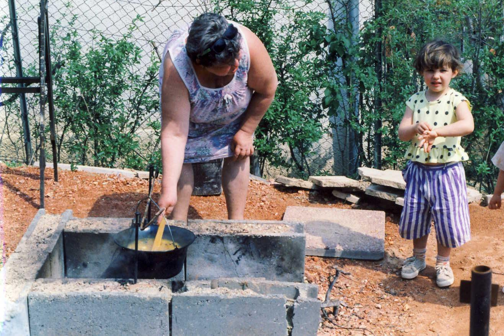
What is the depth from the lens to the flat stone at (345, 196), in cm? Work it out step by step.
Edges: (331, 191), (359, 201)
True span across the view ≈ 27.3 cm
Apparent span = √((359 − 331)² + (201 − 191)²) = 30 px
Focal length ≈ 590 px
Distance = focal length × true span / apparent span = 590 × 27.3 / 30 = 536.9 cm
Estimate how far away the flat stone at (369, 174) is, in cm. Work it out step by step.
Edges: (357, 168), (382, 172)
True span across the view ≈ 22.7 cm
Apparent span = √((382 − 357)² + (172 − 168)²) = 25 px
Distance = focal length × true span / apparent span = 590 × 22.7 / 25 = 535.7 cm
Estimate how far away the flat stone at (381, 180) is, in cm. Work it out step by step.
Edges: (357, 171), (404, 181)
True span across the view ≈ 42.3 cm
Apparent span = √((404 − 357)² + (181 − 171)²) = 48 px
Distance = focal length × true span / apparent span = 590 × 42.3 / 48 = 519.9 cm
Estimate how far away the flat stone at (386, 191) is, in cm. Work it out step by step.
Edges: (366, 188), (402, 196)
True span across the view ≈ 33.0 cm
Apparent span = √((402 − 366)² + (196 − 188)²) = 37 px
Distance = focal length × true span / apparent span = 590 × 33.0 / 37 = 526.2 cm
